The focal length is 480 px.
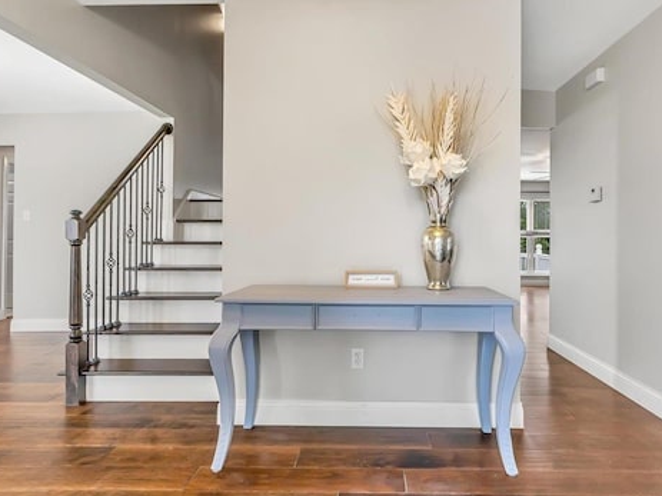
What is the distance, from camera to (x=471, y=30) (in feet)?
8.61

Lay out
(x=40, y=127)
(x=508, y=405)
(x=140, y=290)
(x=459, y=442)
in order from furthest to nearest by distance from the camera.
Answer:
(x=40, y=127) > (x=140, y=290) > (x=459, y=442) > (x=508, y=405)

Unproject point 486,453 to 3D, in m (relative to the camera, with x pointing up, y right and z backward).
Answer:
(-1.00, 0.76, -2.32)

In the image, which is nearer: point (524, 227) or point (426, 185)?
point (426, 185)

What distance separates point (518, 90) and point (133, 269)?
308 cm

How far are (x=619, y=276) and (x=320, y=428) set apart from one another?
2291 mm

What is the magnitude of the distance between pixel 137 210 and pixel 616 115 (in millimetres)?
4003

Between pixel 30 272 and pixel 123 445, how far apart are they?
12.8 feet

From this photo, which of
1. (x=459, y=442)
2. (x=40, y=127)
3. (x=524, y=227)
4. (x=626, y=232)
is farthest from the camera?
(x=524, y=227)

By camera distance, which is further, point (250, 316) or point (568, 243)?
point (568, 243)

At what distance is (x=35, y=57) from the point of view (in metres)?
3.97

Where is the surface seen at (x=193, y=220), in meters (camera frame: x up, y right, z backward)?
(0.26, -1.27, -4.65)

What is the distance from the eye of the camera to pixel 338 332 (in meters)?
2.70

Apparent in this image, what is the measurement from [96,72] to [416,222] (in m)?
2.49

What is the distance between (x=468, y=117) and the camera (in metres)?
2.62

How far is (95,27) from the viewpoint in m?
3.36

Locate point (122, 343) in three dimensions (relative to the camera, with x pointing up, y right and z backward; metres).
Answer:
(-0.65, -1.41, -3.45)

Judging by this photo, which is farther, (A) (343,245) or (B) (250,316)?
(A) (343,245)

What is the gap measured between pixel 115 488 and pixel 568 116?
164 inches

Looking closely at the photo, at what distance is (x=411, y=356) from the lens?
8.79 ft

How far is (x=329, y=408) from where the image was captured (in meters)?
2.72

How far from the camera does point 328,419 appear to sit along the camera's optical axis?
2711mm

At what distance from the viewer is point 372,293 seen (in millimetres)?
2289
